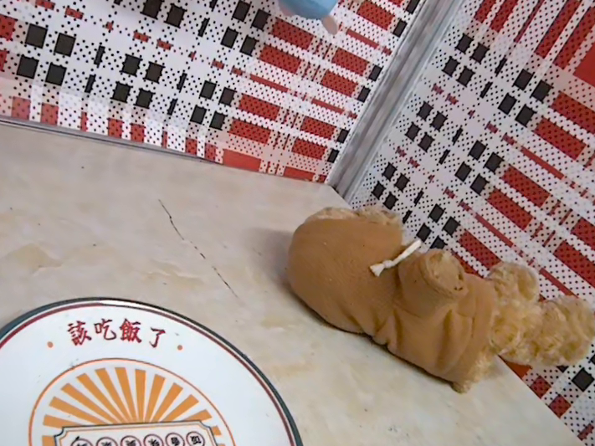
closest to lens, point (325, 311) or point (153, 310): Point (153, 310)
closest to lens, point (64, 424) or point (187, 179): Point (64, 424)
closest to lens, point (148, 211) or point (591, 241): Point (148, 211)
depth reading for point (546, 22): 772 millimetres
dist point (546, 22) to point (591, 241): 275 millimetres
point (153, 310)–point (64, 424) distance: 107 millimetres
